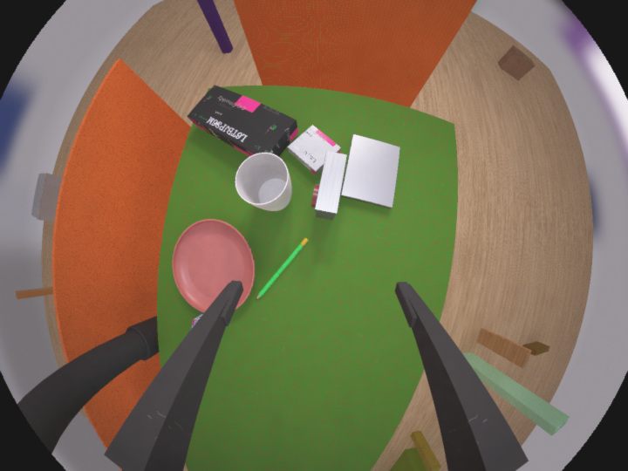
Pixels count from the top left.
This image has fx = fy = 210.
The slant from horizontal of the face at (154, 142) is 90°.
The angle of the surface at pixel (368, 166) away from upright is 90°.
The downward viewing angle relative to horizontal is 87°.
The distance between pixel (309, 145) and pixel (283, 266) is 21.0 centimetres.
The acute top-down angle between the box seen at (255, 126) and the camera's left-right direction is 34°.
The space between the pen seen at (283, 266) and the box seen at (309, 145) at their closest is 11.0 centimetres.
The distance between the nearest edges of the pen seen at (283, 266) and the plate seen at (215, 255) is 1.6 centimetres.
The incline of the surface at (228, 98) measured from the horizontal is 0°.
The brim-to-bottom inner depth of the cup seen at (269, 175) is 9.0 centimetres.
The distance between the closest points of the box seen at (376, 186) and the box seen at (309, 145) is 1.6 centimetres.
